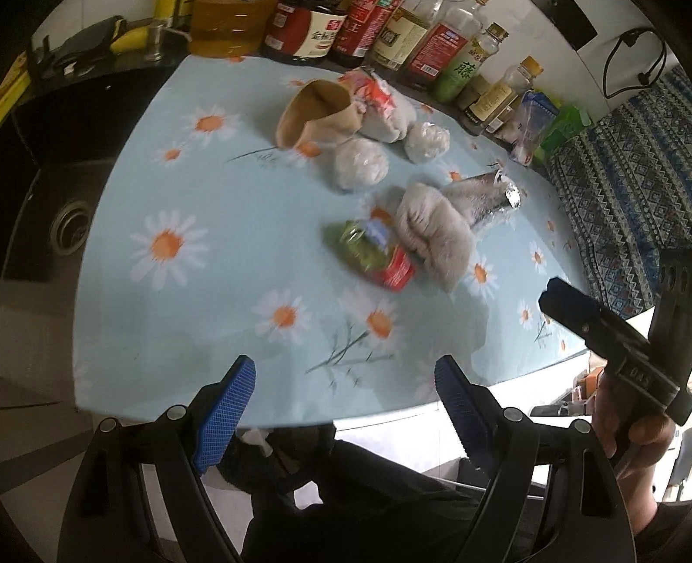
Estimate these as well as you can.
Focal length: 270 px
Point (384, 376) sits 20 centimetres from the camera.
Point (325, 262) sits 21 centimetres from the camera.
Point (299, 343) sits 18 centimetres from the camera.
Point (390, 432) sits 107 centimetres from the camera.
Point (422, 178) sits 29 centimetres from the camera.
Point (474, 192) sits 24 centimetres from the camera.
